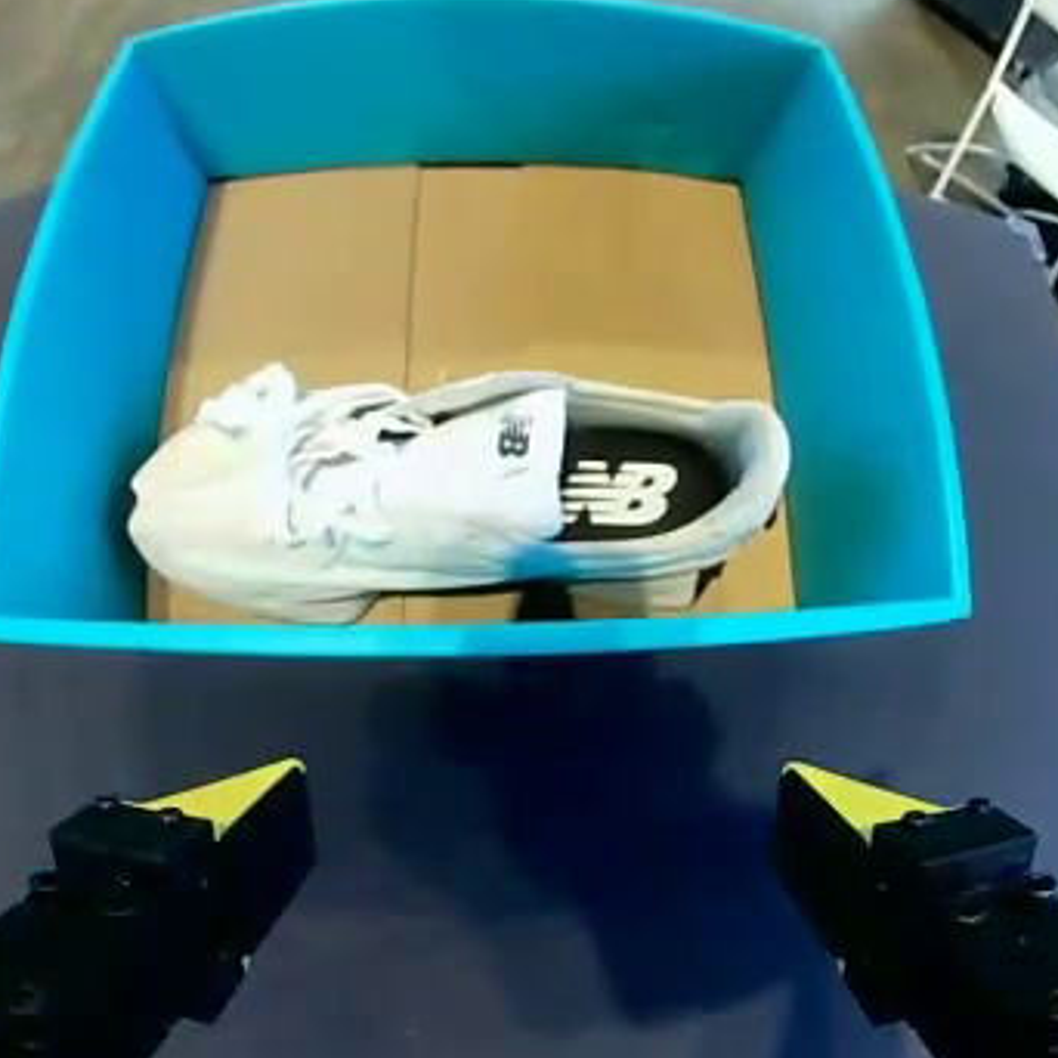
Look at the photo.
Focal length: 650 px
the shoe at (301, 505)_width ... 3.0 inches
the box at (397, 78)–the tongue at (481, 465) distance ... 9.4 inches
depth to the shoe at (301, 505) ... 9.2 inches
